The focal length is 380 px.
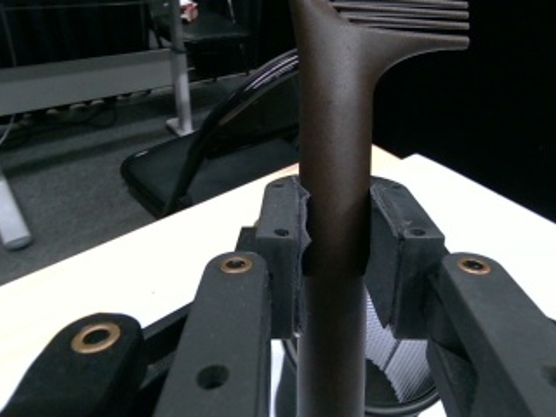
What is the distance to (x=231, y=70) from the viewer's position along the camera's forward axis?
7.800 ft

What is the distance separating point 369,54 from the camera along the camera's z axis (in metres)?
0.09

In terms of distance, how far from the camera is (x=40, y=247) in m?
1.24

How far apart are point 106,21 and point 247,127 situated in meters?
1.48

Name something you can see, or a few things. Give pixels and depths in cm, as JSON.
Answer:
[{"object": "dark comb", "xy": [334, 174], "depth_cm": 9.7}]

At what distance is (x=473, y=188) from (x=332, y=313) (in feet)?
1.47

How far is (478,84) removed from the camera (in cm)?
96.3

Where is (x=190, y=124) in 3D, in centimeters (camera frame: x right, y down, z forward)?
(-39.1, -38.0, 173.3)

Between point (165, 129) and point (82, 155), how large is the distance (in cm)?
39.5

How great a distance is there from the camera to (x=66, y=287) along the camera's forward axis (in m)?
0.34

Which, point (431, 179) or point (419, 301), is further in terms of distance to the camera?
point (431, 179)

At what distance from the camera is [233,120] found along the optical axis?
1.611 ft

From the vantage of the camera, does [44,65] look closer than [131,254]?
No

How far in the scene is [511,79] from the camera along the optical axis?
889mm

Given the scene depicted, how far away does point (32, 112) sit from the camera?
5.979 feet

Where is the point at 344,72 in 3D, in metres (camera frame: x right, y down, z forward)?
(0.017, -0.034, 0.093)

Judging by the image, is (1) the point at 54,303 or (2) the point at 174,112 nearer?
(1) the point at 54,303

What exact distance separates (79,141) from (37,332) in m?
1.64
